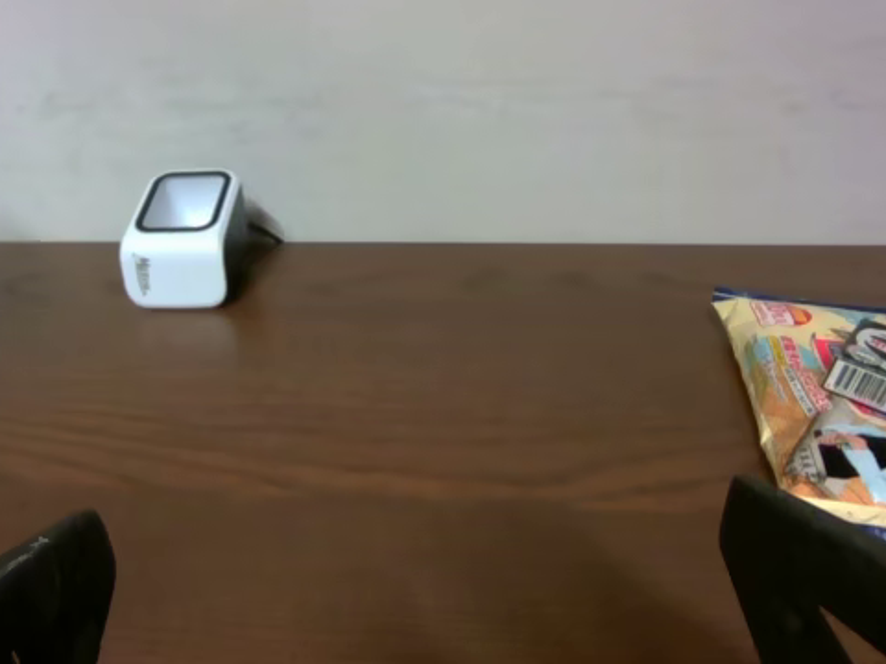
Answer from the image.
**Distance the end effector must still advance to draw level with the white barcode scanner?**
39.9 centimetres ahead.

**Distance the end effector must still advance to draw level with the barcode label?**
20.9 centimetres ahead.

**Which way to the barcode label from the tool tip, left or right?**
The answer is right.

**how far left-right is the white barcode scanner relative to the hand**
From here, 17.6 centimetres left.

